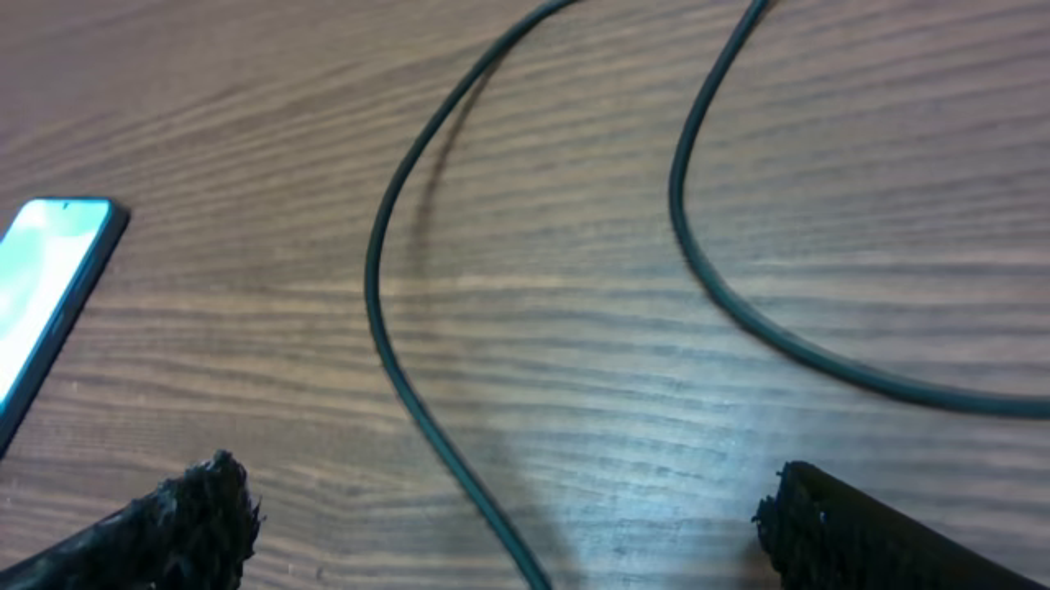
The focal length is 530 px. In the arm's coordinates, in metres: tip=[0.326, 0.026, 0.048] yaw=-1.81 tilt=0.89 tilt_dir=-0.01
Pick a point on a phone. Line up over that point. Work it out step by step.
Phone: at (63, 231)
Going straight down, the gripper lands at: (577, 505)
Error right in the image ≈ -0.249 m
Error up in the image ≈ 0.126 m
Image right, in the arm's axes = (cos(yaw), sin(yaw)) = (cos(-1.81), sin(-1.81)) = (-0.237, -0.972)
Image up, in the arm's axes = (-sin(yaw), cos(yaw)) = (0.972, -0.237)
Move = error right × image right + error up × image up = -0.249 × (-0.237, -0.972) + 0.126 × (0.972, -0.237) = (0.181, 0.212) m
New position = tip + move = (0.326, 0.026) + (0.181, 0.212) = (0.507, 0.238) m
Length of the move = √(0.181² + 0.212²) = 0.279 m
Lined up to begin with (within 0.02 m)? 0.279 ≥ 0.02, so no
